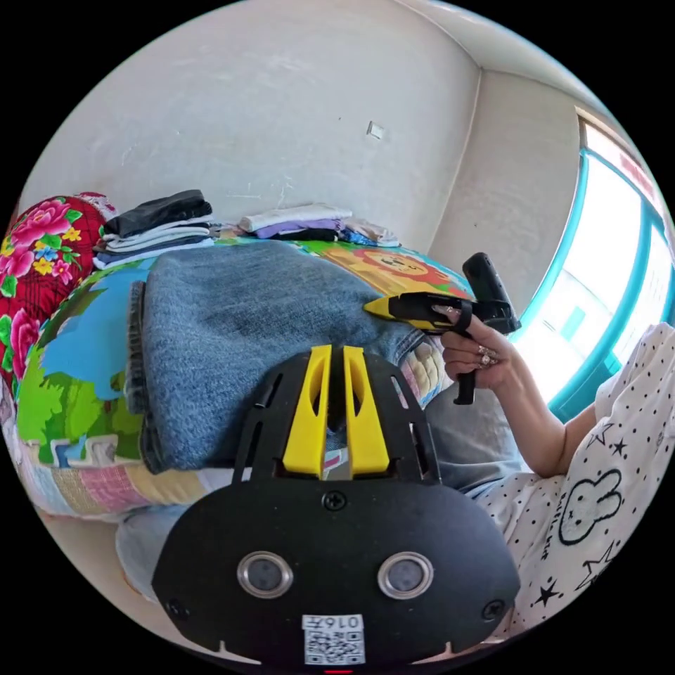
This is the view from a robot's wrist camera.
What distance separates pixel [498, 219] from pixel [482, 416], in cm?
189 centimeters

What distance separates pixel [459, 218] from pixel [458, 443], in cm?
207 centimeters

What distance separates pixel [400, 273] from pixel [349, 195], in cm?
89 centimeters

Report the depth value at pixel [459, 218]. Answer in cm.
153 centimeters

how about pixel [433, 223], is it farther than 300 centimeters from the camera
No

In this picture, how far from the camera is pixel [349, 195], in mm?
1102 millimeters

